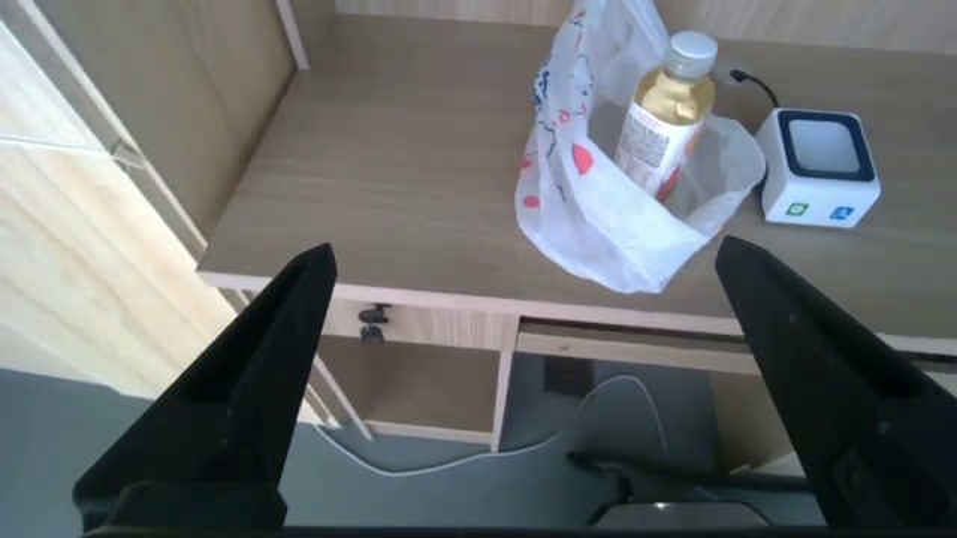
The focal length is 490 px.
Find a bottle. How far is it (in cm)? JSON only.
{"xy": [669, 109], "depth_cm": 39.8}
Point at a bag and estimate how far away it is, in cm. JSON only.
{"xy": [622, 239], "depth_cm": 41.0}
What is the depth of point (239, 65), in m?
0.52
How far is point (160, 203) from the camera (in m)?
0.45
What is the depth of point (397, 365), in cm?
100.8
